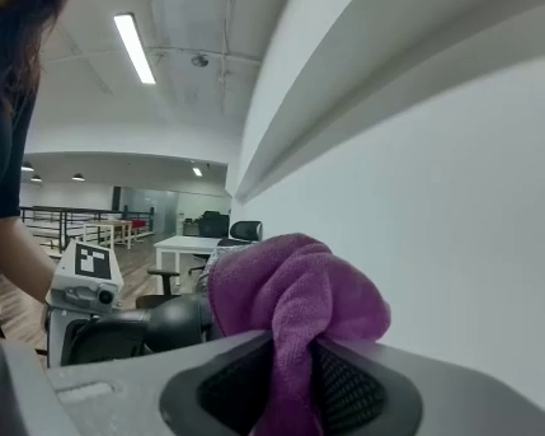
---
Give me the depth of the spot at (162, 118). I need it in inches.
111.0 inches
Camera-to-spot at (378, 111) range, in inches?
12.5 inches
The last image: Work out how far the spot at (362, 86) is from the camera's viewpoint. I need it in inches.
14.1 inches
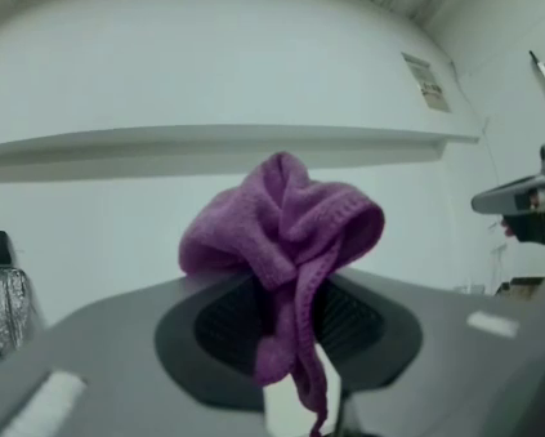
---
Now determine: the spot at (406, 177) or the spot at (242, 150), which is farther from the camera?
The spot at (406, 177)
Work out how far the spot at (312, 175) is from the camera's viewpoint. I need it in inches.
29.6 inches
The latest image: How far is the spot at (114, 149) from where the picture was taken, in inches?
22.7 inches
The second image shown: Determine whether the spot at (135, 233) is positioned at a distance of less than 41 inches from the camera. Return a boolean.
True
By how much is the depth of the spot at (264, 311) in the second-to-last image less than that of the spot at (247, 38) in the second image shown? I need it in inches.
18.5 inches
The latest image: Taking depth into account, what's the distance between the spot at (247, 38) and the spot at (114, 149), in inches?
27.5 inches
